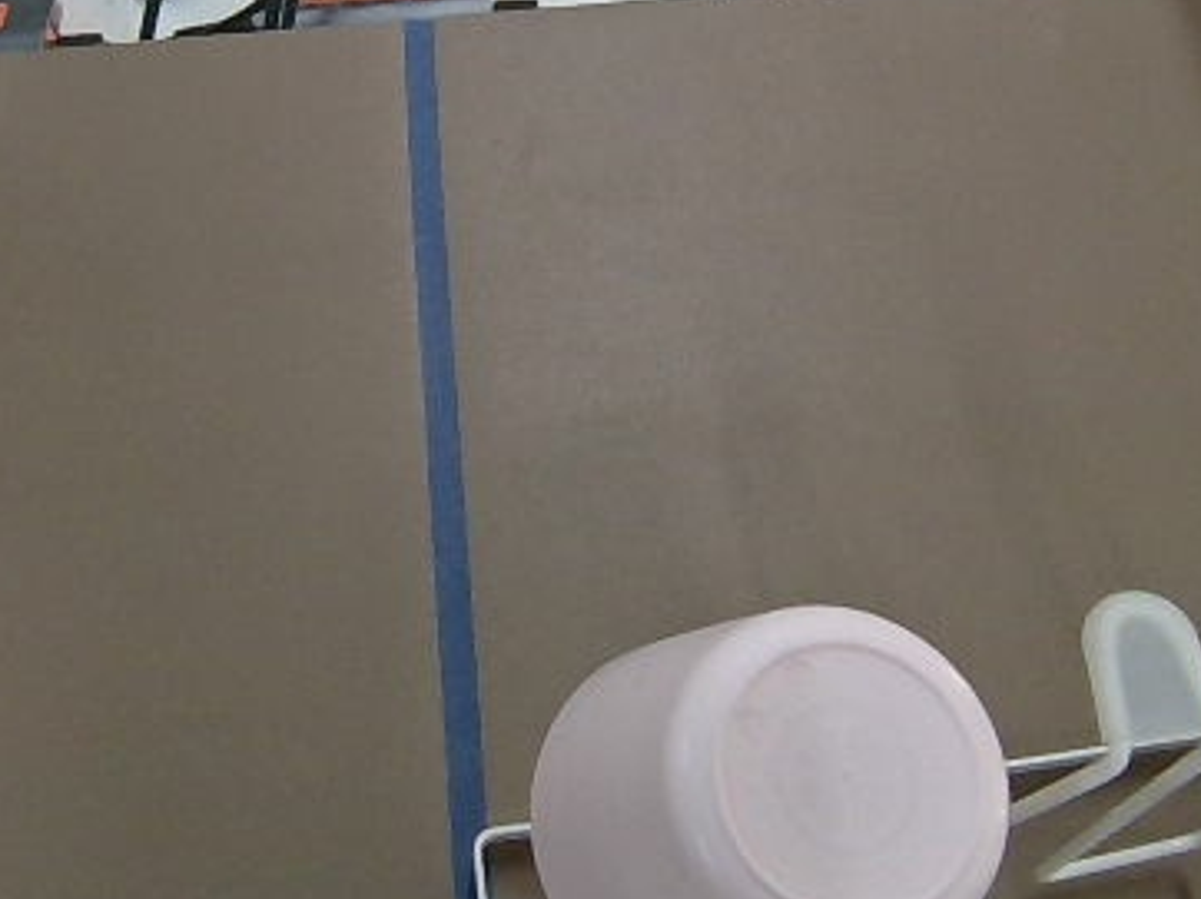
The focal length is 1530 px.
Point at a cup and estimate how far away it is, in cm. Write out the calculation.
Pixel: (764, 791)
Edges: (546, 883), (993, 734)
Apparent span = √((993 − 546)² + (883 − 734)²) = 471 px
Actual span ≈ 8.0 cm
Distance = focal length × actual span / apparent span = 1530 × 8.0 / 471 = 26.0 cm
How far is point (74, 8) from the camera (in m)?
0.635
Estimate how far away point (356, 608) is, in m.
0.424
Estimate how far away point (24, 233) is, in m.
0.478
